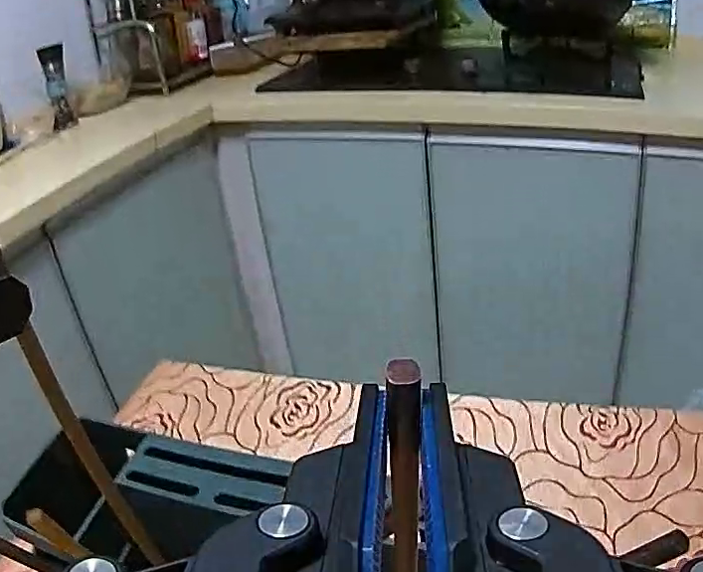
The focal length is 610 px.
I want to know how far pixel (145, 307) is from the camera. roughly 1.070 m
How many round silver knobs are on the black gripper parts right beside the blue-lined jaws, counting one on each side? Two
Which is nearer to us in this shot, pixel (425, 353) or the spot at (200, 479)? the spot at (200, 479)
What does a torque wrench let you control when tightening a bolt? How much turning force is applied
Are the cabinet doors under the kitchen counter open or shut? Shut
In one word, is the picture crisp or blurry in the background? Blurry
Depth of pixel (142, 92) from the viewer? roughly 1.319 m
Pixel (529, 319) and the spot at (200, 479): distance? roughly 0.951 m
